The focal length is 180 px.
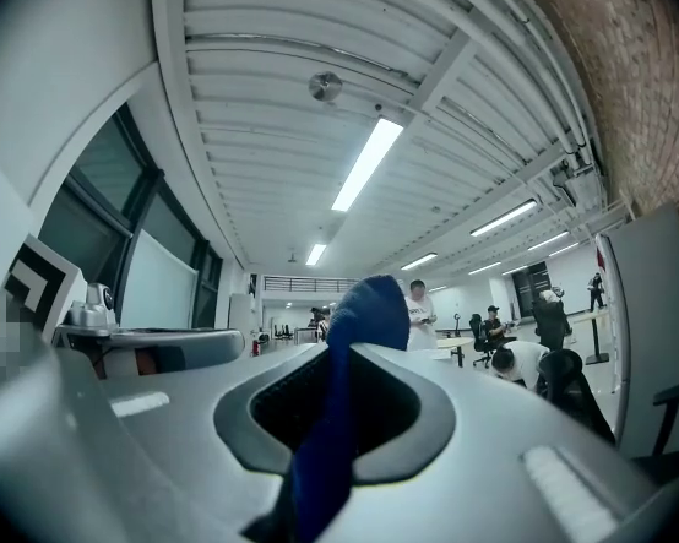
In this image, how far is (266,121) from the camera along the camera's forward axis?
3.923 feet

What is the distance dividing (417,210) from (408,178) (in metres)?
0.783

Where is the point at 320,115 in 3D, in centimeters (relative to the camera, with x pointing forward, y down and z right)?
(118.9, -125.8, -16.3)

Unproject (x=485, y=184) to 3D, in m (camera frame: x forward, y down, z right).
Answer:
(1.963, -1.164, 2.041)

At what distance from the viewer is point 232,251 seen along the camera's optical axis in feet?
10.865

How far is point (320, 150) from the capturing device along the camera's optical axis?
5.077 feet

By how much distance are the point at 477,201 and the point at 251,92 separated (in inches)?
123.96

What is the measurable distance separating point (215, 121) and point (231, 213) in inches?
61.19

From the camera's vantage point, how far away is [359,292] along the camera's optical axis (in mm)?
124

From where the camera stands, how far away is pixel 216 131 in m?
1.193

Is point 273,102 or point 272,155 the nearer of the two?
point 273,102

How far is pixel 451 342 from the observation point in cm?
280.4

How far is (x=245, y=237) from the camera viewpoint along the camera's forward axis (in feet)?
10.639

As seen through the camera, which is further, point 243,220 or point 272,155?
point 243,220

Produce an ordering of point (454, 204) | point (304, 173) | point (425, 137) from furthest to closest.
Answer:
point (454, 204) > point (304, 173) > point (425, 137)

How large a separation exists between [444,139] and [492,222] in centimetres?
173.4

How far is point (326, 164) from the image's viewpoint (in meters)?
1.738

